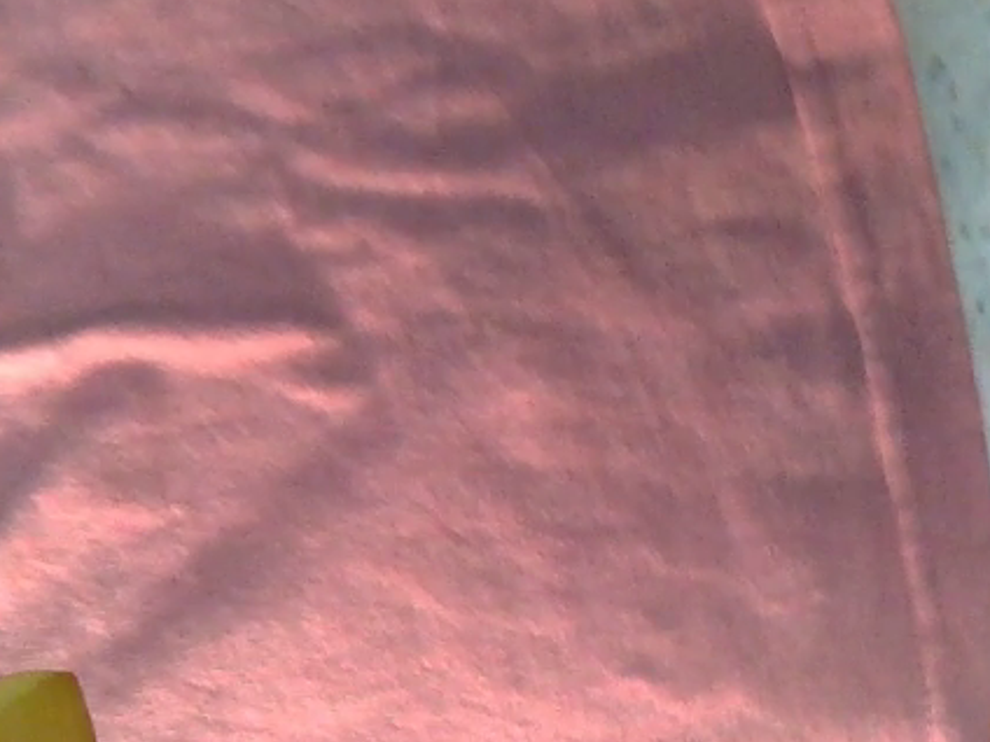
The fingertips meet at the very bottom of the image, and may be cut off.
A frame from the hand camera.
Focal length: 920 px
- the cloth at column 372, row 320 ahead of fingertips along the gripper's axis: 94mm
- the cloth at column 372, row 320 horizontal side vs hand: left
